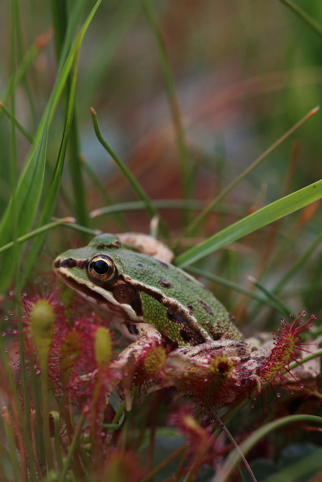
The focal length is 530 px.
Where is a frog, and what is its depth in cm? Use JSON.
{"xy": [148, 301], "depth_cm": 11.5}
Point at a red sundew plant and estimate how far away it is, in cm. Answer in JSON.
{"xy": [285, 350], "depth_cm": 8.9}
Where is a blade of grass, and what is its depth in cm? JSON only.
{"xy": [57, 173], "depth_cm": 10.1}
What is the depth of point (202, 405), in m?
0.089
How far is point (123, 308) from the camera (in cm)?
11.5
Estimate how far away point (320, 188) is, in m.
0.098
